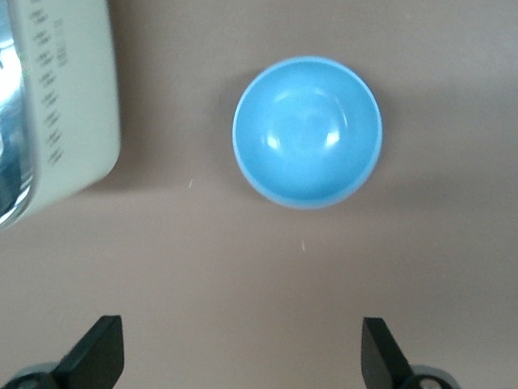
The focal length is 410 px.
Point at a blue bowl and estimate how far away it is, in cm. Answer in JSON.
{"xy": [307, 133], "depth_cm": 40.1}
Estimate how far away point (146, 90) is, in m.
0.408
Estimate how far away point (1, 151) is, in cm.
24.9
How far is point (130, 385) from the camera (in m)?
0.485
